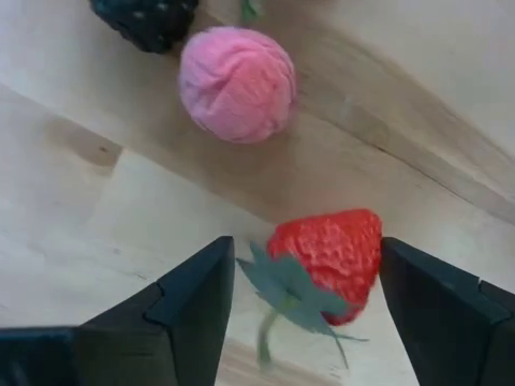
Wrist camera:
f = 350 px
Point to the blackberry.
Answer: <145, 16>
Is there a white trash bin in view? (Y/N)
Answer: N
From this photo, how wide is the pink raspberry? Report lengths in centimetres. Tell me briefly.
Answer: Close to 2.7 cm.
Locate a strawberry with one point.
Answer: <328, 263>
